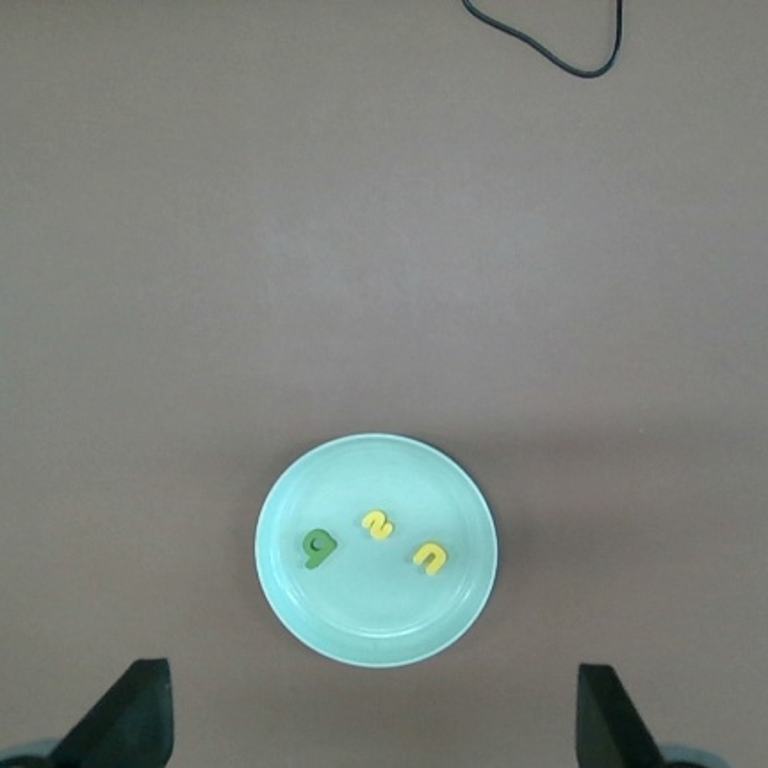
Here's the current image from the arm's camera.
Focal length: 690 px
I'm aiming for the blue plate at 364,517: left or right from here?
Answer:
left
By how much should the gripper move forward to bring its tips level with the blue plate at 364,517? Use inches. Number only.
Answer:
16.3
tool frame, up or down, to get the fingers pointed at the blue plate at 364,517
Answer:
down
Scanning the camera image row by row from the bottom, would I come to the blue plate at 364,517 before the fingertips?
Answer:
no
